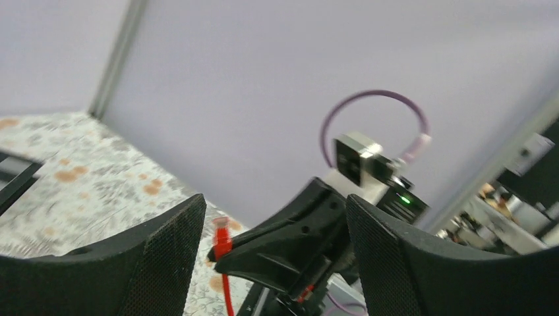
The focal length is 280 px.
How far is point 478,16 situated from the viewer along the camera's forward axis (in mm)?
634

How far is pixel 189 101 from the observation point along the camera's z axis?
840 mm

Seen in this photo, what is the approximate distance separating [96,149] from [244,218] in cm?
45.0

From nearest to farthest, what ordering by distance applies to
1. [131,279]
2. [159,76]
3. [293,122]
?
[131,279], [293,122], [159,76]

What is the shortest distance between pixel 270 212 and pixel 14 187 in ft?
1.927

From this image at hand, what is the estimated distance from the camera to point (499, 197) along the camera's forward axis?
33.08 inches

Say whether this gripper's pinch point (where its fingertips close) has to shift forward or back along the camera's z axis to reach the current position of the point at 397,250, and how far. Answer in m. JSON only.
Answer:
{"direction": "back", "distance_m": 0.063}

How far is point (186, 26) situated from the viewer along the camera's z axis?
2.589 feet

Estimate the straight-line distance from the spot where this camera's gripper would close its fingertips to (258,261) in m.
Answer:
0.109

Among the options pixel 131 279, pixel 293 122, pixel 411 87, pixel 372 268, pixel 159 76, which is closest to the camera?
pixel 131 279

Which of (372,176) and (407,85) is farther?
(407,85)

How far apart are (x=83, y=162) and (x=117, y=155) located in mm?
101

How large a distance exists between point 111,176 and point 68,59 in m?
0.329

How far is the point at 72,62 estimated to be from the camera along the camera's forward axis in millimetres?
735

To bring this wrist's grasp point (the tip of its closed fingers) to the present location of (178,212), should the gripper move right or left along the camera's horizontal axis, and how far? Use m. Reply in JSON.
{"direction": "left", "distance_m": 0.038}

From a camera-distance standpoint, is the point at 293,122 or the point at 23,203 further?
the point at 293,122

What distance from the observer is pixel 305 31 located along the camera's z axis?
28.58 inches

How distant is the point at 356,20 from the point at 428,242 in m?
0.729

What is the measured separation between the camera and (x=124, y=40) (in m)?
0.822

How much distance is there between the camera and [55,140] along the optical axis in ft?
2.236

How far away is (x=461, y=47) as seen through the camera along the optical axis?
2.145 ft

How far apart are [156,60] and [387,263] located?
2.963 ft

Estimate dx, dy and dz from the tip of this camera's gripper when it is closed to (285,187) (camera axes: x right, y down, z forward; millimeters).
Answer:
(14, 59, 690)

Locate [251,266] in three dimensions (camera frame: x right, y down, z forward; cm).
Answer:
(-2.4, 8.8, 23.5)

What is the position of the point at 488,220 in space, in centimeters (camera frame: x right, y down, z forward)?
(65.2, 18.6, 87.9)

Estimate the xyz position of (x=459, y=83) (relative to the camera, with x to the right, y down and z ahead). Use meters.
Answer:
(0.427, -0.185, 0.672)

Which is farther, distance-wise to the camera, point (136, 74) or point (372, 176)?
point (136, 74)
